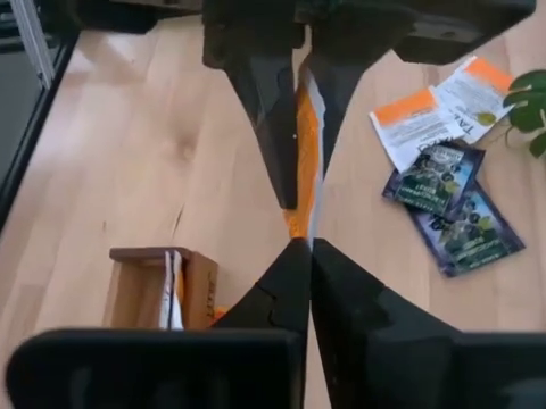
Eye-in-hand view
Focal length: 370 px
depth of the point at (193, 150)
40.7 centimetres
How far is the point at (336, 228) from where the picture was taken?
33.5 centimetres
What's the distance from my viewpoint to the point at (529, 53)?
35.4 centimetres
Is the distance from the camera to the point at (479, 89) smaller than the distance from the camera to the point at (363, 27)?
nope
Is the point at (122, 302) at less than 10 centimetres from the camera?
nope
